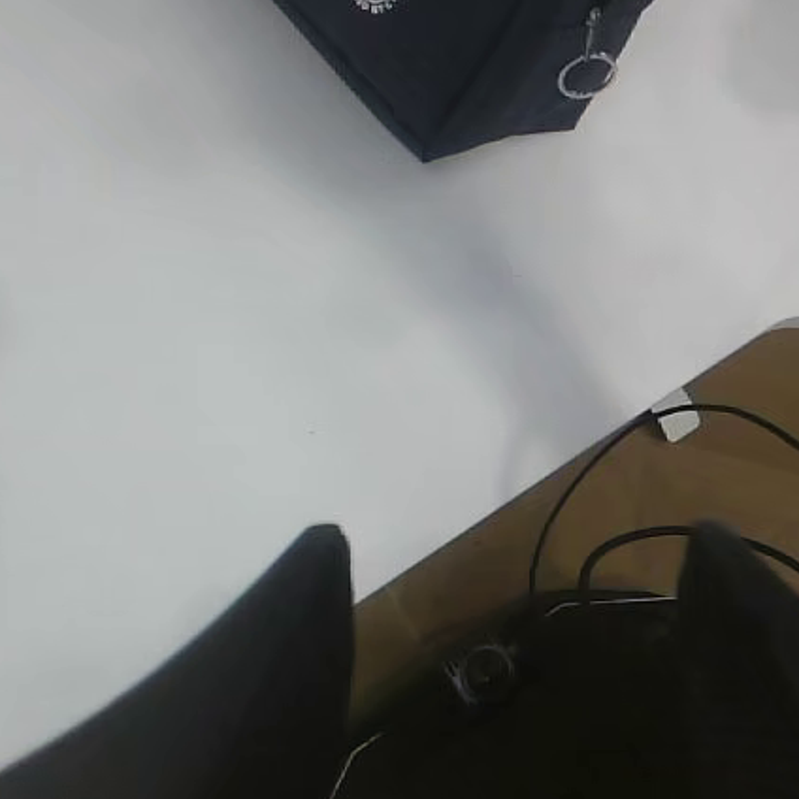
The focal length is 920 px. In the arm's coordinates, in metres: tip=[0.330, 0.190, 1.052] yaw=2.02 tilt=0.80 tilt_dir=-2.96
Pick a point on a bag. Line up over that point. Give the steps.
Bag: pixel (472, 34)
Spot straight below the gripper: (316, 686)
Offset right in the image ≈ 0.034 m
Offset up in the image ≈ 0.262 m
Image right, in the arm's axes = (cos(yaw), sin(yaw)) = (cos(2.02), sin(2.02)) = (-0.434, 0.901)
Image up, in the arm's axes = (-sin(yaw), cos(yaw)) = (-0.901, -0.434)
Move = offset right * image right + offset up * image up = 0.034 * (-0.434, 0.901) + 0.262 * (-0.901, -0.434) = (-0.251, -0.083) m
Goal = tip + move = (0.330, 0.190) + (-0.251, -0.083) = (0.079, 0.107) m
Distance to move = sqrt((-0.251)^2 + (-0.083)^2) = 0.264 m
Lined up already (within 0.02 m)? 0.264 >= 0.02, so no
